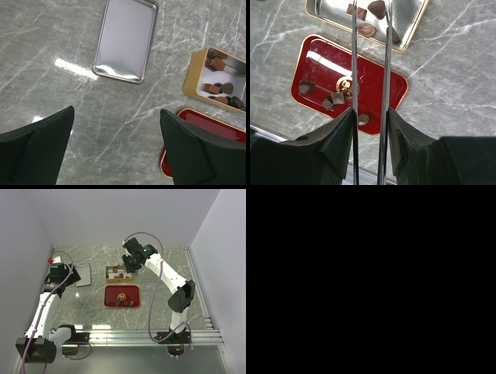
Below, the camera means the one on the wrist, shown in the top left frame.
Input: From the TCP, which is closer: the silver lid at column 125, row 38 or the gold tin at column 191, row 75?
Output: The silver lid.
